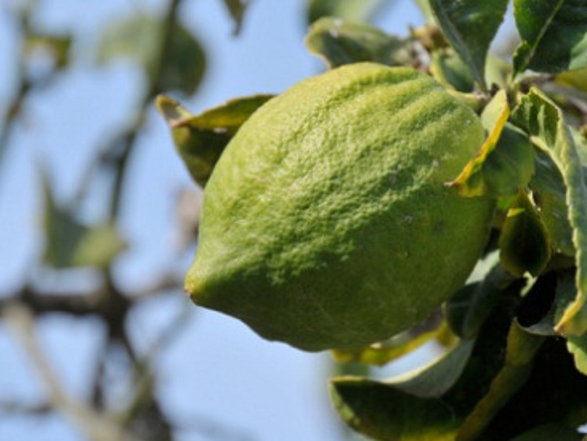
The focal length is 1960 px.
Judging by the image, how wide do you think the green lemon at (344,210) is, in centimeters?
My estimate is 6.8 cm.
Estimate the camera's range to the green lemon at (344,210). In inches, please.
19.6 in from the camera.
